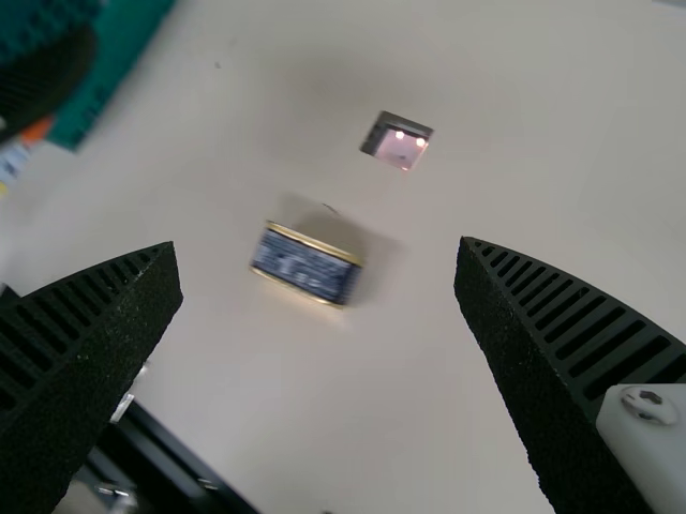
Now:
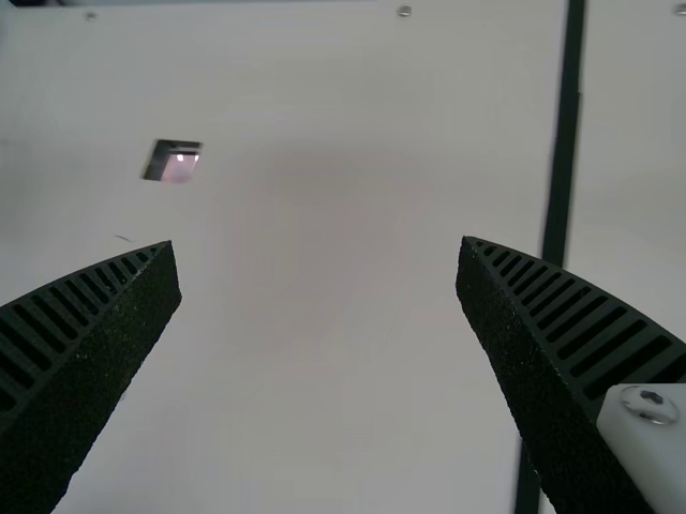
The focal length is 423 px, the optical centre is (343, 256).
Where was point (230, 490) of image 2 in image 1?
[405, 498]
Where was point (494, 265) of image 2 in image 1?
on the gripper
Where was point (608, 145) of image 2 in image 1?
out of view
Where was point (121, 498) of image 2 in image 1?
[297, 462]
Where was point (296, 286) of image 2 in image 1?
hidden
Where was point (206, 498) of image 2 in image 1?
[379, 495]
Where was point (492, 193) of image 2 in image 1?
out of view
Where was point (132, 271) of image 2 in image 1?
on the gripper
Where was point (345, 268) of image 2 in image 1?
hidden
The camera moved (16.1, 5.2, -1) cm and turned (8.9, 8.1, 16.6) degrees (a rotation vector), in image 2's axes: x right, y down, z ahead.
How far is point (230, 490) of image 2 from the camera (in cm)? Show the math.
Match in image 1: (405, 498)
Lens distortion: small
With the camera's turn undone = (405, 498) rotated by (-8.9, -8.1, -16.6) degrees = (430, 564)
Disparity in x = 430 - 230 = 200 px
Pixels from centre = 430 - 343 = 87 px
Depth = (focal length × move right - pixels from centre × move ahead) / disparity = (423 × 16.1 - 87 × (-1)) / 200 = (6810.3 - (-87)) / 200 = 6897.3 / 200 = 34.5 cm
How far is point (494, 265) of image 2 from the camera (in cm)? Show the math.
Match in image 1: it moves with the camera, so can't triangulate
Depth by eye ≈ 10.3 cm
